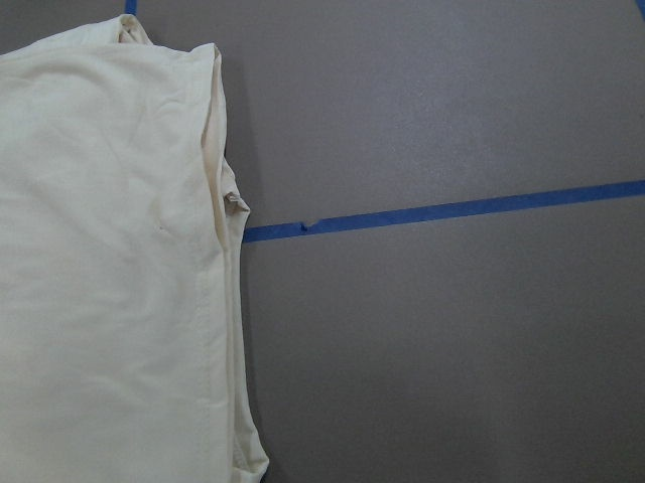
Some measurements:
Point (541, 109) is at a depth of 0.32m.
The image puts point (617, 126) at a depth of 0.31m.
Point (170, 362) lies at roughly 0.28m from the camera.
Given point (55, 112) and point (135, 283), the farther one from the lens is point (55, 112).
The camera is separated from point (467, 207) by 0.30m.
